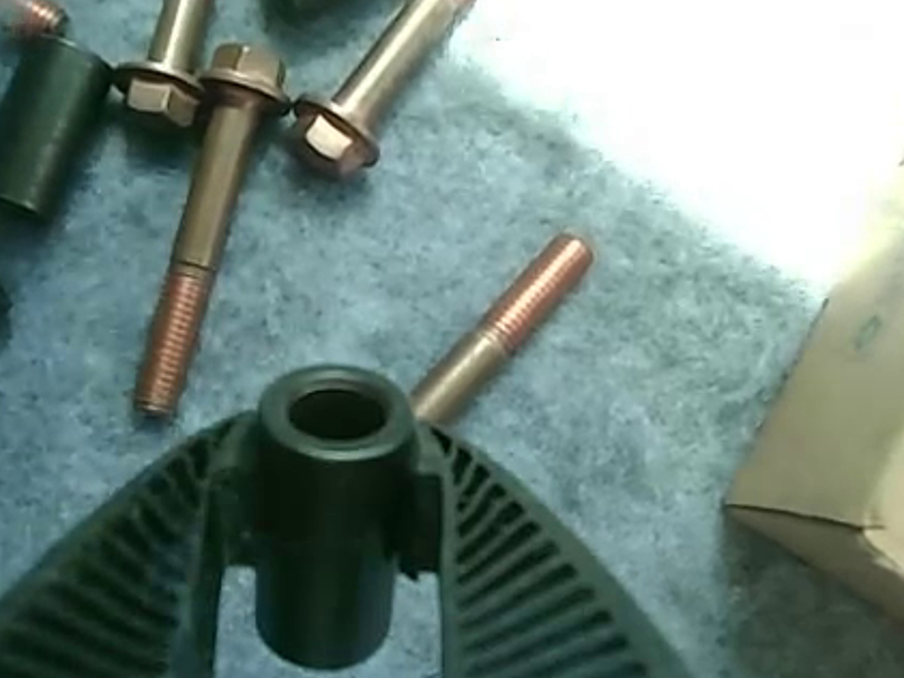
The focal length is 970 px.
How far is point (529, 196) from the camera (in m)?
0.204
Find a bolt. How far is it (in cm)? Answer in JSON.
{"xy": [241, 82], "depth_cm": 18.9}
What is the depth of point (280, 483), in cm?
11.3
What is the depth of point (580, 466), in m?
0.194
